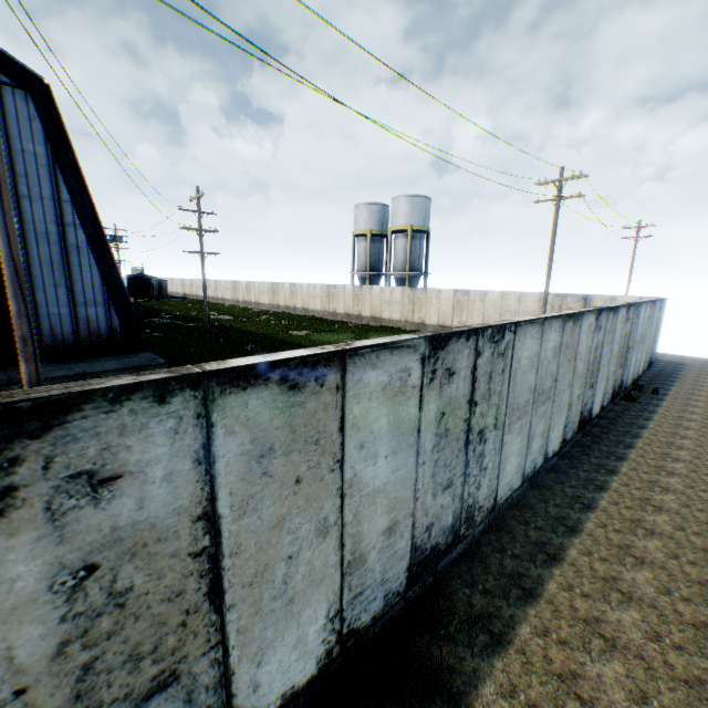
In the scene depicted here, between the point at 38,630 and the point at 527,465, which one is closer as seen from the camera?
the point at 38,630

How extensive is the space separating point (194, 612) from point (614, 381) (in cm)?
1389

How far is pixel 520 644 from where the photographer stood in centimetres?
441

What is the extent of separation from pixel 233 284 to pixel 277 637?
53.8m

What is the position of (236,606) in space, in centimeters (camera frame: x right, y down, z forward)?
(-94, 201, 281)

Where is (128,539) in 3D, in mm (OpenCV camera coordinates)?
(-1385, 1140, 2178)

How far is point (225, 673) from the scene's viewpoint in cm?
285

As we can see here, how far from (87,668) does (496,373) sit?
5279 mm

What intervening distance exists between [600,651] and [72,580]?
225 inches

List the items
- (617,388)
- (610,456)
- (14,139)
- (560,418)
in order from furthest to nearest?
(14,139), (617,388), (610,456), (560,418)

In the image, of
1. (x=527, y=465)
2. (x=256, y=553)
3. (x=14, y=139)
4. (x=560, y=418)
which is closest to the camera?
(x=256, y=553)

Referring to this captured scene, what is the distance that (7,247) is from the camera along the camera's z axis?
4680mm

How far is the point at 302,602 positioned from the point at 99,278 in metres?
17.9

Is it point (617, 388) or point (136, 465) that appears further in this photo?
point (617, 388)

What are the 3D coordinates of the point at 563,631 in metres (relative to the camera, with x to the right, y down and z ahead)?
(2.72, 3.60, 4.59)

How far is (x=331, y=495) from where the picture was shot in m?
3.36

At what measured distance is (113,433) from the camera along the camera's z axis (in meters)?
2.03

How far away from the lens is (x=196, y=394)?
232 centimetres

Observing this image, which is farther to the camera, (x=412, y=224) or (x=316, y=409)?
(x=412, y=224)

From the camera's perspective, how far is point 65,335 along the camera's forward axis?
15664 millimetres

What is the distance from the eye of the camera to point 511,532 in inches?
251

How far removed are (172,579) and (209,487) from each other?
641 millimetres

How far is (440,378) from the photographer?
172 inches
